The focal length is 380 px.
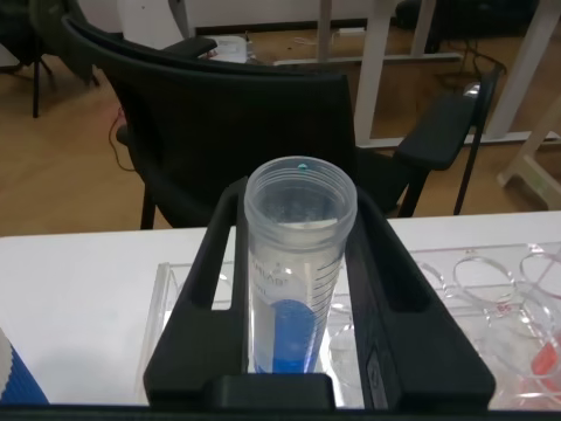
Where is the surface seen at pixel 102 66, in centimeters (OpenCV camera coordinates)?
(-21.6, -17.5, 44.2)

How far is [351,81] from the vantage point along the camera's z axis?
2.187 metres

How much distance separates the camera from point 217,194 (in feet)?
2.003

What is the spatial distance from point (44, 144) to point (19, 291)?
68.02 inches

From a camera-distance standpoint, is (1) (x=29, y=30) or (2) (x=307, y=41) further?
(2) (x=307, y=41)

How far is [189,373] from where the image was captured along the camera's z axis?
0.257 feet

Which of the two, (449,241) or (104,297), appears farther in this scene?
(449,241)

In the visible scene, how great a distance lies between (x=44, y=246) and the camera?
0.984ft

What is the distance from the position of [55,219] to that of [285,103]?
1.298 meters

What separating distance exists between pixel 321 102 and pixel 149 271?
211 mm

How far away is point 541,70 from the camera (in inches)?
88.05

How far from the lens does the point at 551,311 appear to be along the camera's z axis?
0.240 m

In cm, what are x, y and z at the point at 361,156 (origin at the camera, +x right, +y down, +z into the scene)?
(17.8, -12.0, 84.6)

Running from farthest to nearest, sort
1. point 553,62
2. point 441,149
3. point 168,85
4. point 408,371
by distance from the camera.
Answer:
point 553,62, point 441,149, point 168,85, point 408,371

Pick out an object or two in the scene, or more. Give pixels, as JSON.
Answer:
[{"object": "tube", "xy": [296, 292]}]

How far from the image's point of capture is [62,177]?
151.8cm

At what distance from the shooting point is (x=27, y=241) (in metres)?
0.304

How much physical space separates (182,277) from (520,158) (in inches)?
59.50
